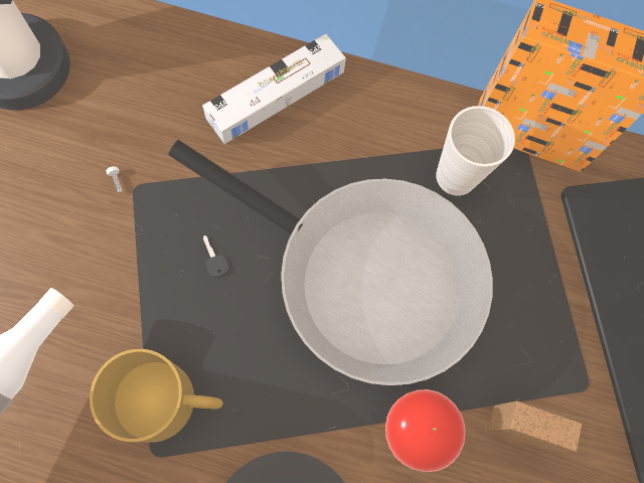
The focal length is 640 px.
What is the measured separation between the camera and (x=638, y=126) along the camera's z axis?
73.43 inches

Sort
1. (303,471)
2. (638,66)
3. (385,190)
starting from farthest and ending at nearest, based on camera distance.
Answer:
(385,190) → (303,471) → (638,66)

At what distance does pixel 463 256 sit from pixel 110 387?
1.395 feet

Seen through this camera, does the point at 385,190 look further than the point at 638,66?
Yes

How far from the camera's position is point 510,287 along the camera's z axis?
777 millimetres

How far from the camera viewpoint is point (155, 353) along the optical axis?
646 millimetres

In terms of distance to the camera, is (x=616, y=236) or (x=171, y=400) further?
(x=616, y=236)

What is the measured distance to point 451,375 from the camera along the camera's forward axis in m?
0.742

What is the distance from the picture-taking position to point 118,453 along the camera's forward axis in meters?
0.700

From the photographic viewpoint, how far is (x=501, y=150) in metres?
0.737

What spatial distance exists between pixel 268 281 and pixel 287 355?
9.1cm

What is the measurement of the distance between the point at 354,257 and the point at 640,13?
1.695m

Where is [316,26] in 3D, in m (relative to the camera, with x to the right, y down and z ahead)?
(-0.016, -0.638, 1.913)

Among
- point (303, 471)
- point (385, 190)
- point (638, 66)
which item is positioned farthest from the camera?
point (385, 190)

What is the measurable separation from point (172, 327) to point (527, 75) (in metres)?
0.484

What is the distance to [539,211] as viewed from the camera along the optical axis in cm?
80.9

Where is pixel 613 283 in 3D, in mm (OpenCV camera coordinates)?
(350, 50, 774)

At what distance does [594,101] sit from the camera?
0.693 meters

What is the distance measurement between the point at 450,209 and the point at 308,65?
0.257 meters

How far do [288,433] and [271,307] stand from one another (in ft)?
0.469

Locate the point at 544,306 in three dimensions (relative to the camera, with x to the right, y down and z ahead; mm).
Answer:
(267, 78, 772)

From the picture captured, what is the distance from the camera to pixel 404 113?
0.843 metres
